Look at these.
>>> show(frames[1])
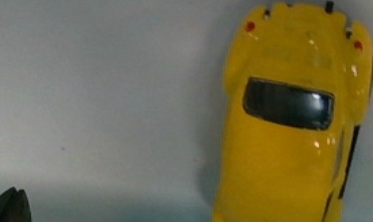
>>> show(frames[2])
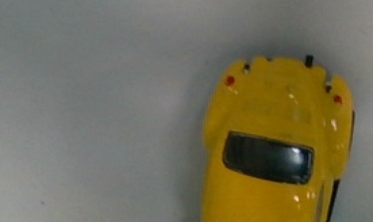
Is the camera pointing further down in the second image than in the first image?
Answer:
no
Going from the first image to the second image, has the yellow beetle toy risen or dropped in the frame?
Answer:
dropped
